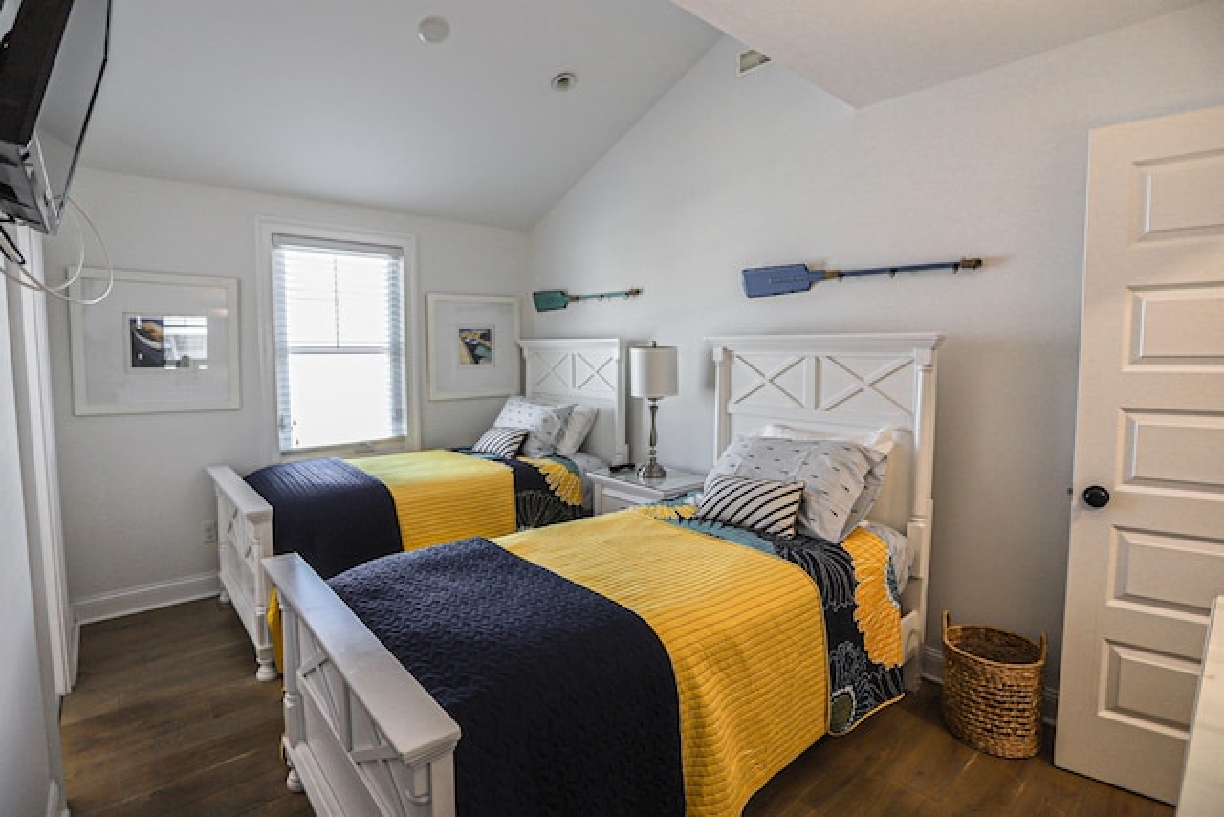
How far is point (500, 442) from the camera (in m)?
4.035
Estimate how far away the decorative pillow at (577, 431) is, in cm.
406.2
